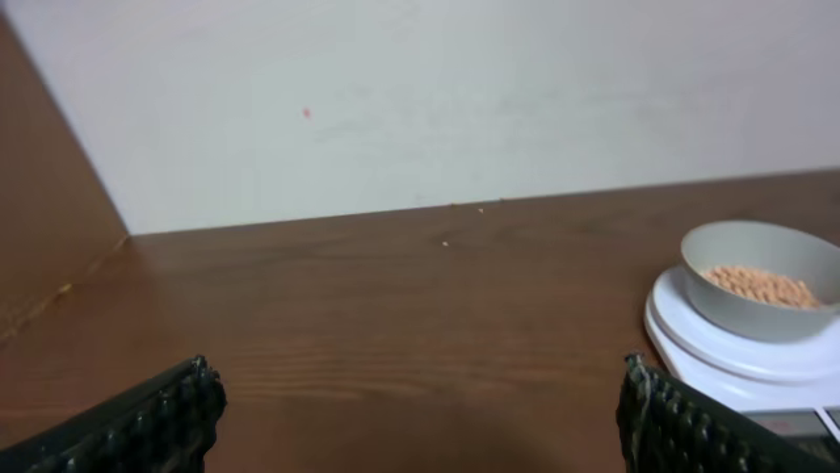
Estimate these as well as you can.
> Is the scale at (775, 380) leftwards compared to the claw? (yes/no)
No.
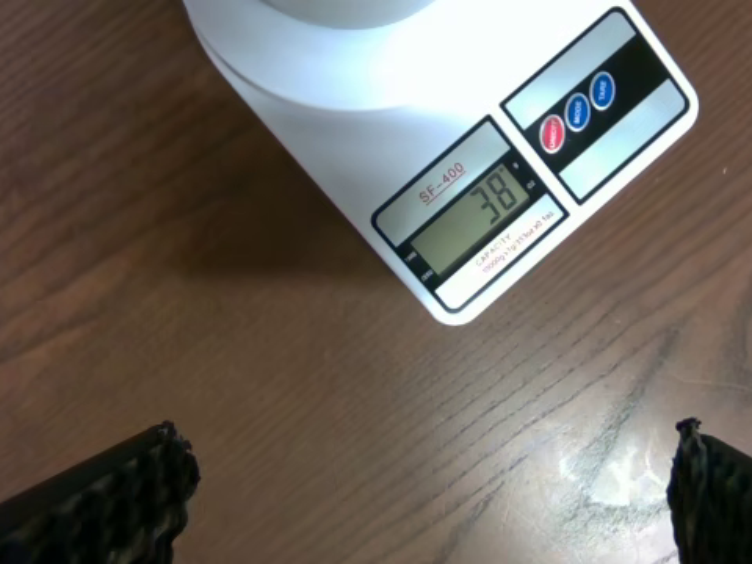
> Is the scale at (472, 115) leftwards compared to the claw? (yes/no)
No.
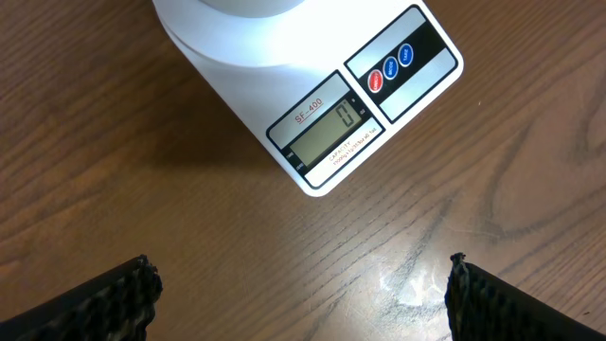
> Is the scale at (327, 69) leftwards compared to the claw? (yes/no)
No.
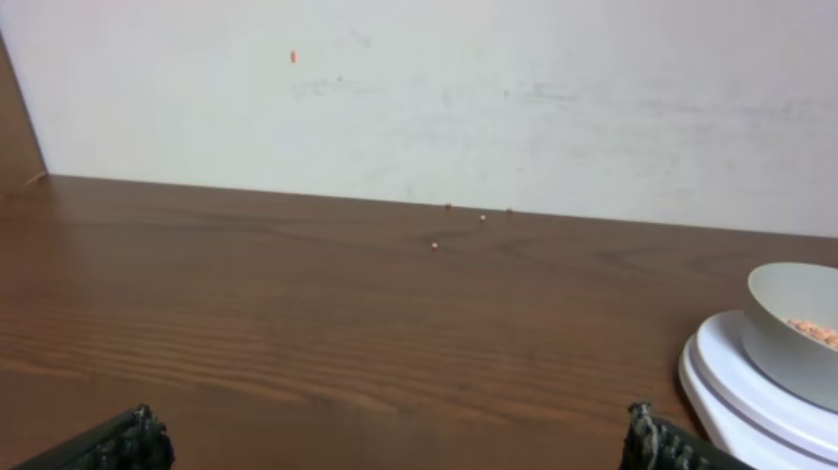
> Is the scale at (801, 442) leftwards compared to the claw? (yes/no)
No.
